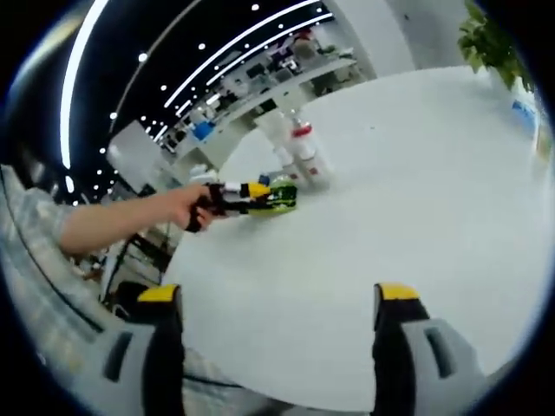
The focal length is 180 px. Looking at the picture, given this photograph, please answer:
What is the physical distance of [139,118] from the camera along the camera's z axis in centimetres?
348.3

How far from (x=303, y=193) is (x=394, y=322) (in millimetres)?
354

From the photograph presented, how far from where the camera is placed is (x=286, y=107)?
80.90 inches

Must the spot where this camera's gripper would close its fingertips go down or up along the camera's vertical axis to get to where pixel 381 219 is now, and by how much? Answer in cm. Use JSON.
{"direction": "up", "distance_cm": 3.5}

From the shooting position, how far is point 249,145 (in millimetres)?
902

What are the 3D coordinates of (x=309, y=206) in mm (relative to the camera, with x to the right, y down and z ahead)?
(64, 0, 365)

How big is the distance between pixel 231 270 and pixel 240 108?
10.605 feet

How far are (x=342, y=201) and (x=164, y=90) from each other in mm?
5388

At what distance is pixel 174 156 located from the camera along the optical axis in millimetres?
3202

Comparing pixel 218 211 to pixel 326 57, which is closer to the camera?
pixel 218 211

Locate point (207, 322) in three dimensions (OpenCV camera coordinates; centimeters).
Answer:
(-14.3, 23.7, 29.5)

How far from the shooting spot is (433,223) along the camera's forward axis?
0.194 metres

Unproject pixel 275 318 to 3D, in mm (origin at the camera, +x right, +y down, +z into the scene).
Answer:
(-4, 172, 241)

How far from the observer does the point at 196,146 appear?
280.2 centimetres

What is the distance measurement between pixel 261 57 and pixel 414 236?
19.273 ft

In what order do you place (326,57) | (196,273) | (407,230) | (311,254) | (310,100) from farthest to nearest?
(326,57) > (310,100) > (196,273) > (311,254) > (407,230)

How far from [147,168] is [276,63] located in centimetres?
415.3

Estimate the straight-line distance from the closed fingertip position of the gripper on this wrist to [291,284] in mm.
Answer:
158

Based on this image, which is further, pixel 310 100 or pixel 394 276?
pixel 310 100

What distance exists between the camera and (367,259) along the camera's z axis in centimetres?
22.9

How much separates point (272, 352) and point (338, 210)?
0.867 feet

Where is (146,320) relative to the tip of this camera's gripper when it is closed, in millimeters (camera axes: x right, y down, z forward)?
(-76, 0, -70)

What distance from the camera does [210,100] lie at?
14.938 ft

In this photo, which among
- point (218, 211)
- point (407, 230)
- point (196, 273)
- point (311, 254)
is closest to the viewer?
point (407, 230)

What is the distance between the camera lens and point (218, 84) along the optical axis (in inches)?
171.21

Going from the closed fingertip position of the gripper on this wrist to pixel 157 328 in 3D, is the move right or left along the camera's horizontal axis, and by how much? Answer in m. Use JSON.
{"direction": "left", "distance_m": 0.066}

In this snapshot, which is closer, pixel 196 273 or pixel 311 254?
pixel 311 254
